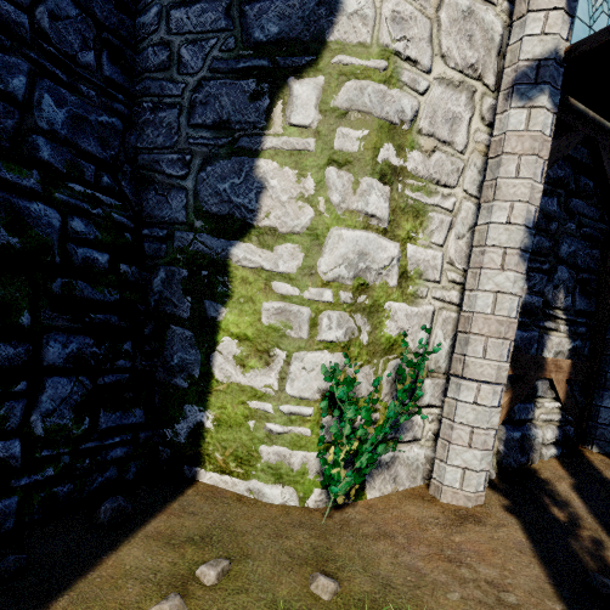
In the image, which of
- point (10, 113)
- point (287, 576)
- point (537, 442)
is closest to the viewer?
point (287, 576)

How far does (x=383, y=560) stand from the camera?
10.6 ft

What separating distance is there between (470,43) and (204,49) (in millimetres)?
2914

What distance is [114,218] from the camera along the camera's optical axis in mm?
4349

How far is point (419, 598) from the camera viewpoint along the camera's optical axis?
281cm

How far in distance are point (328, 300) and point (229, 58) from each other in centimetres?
282

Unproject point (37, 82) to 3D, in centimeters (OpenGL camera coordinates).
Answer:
(-252, 208, -390)

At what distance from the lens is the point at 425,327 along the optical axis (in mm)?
4114

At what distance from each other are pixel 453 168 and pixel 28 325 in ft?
14.8

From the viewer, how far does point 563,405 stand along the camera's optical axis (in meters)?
5.41

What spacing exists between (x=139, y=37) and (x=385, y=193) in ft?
11.8

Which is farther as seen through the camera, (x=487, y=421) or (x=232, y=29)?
(x=232, y=29)

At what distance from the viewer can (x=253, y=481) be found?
402cm

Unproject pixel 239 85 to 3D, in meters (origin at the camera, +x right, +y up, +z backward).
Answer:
(-0.68, 2.30, -4.35)

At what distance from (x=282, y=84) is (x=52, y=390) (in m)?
3.67

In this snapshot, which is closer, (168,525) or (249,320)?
(168,525)

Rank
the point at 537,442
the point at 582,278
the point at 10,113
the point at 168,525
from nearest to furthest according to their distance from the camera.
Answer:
the point at 168,525
the point at 10,113
the point at 537,442
the point at 582,278

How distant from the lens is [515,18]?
14.6 ft

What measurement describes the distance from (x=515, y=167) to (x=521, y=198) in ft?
1.13

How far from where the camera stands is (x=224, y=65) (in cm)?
443

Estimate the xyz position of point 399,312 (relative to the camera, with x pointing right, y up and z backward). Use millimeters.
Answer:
(1043, -102, -4284)

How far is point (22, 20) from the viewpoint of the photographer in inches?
151

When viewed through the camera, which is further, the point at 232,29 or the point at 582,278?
the point at 582,278
